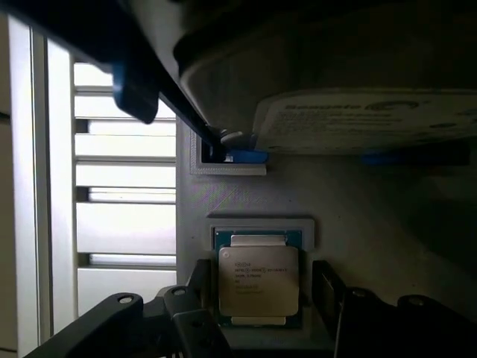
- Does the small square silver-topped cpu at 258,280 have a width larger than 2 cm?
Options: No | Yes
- Yes
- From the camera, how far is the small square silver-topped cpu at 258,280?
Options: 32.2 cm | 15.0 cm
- 15.0 cm
